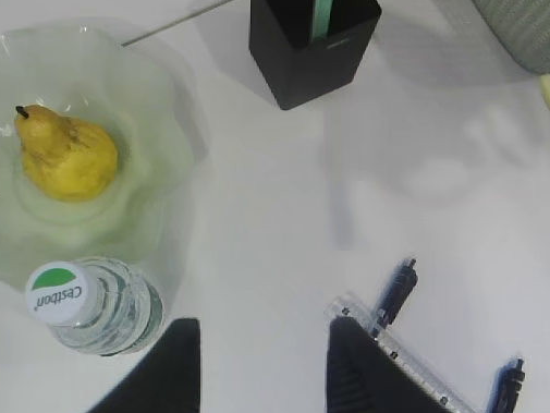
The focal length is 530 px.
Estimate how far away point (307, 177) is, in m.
0.470
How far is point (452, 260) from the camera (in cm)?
45.6
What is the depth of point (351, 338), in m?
0.106
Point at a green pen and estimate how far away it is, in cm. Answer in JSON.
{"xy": [320, 9], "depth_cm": 43.2}
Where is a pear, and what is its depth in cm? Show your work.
Location: (69, 152)
Edges: (21, 143), (114, 174)
Span in pixels = sqrt((114 - 21)**2 + (174 - 143)**2) = 98 px
Real span ~ 7.2 cm
Distance = focal length * real span / span in pixels = 530 * 7.2 / 98 = 38.9 cm
